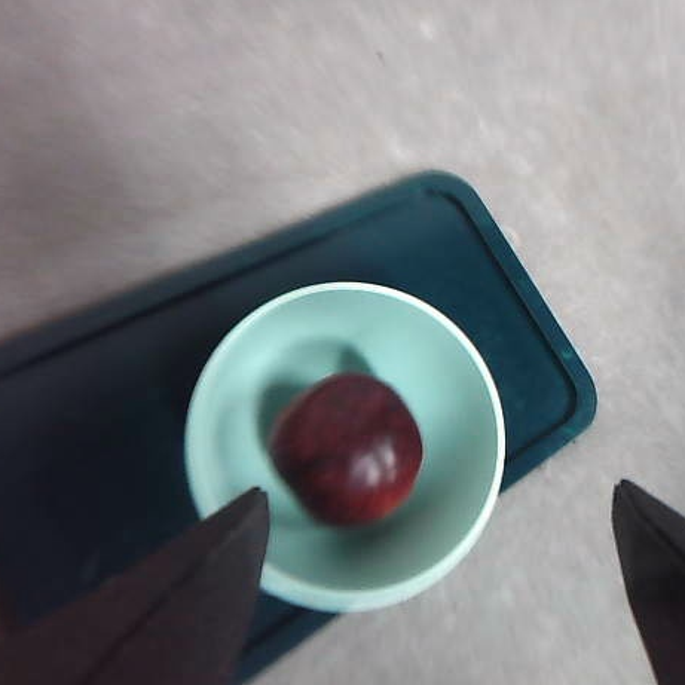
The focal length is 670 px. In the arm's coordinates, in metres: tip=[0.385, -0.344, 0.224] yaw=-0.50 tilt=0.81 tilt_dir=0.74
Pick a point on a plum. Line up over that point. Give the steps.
Plum: at (346, 449)
Where the gripper would land: (304, 576)
Offset right in the image ~ 0.005 m
Offset up in the image ~ 0.043 m
Image right, in the arm's axes = (cos(yaw), sin(yaw)) = (cos(-0.50), sin(-0.50)) = (0.878, -0.479)
Image up, in the arm's axes = (-sin(yaw), cos(yaw)) = (0.479, 0.878)
Move = offset right * image right + offset up * image up = 0.005 * (0.878, -0.479) + 0.043 * (0.479, 0.878) = (0.025, 0.035) m
New position = tip + move = (0.385, -0.344) + (0.025, 0.035) = (0.410, -0.309) m
Distance to move = sqrt(0.025**2 + 0.035**2) = 0.043 m
Lined up before moving (within 0.02 m)? 0.043 >= 0.02, so no
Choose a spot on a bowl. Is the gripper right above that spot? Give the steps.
Bowl: at (462, 370)
Where the gripper would land: (304, 576)
Offset right in the image ~ 0.055 m
Offset up in the image ~ 0.083 m
Image right, in the arm's axes = (cos(yaw), sin(yaw)) = (cos(-0.50), sin(-0.50)) = (0.878, -0.479)
Image up, in the arm's axes = (-sin(yaw), cos(yaw)) = (0.479, 0.878)
Move = offset right * image right + offset up * image up = 0.055 * (0.878, -0.479) + 0.083 * (0.479, 0.878) = (0.088, 0.047) m
New position = tip + move = (0.385, -0.344) + (0.088, 0.047) = (0.473, -0.297) m
Distance to move = sqrt(0.088**2 + 0.047**2) = 0.100 m
Lined up (within 0.02 m)? 0.100 >= 0.02, so no
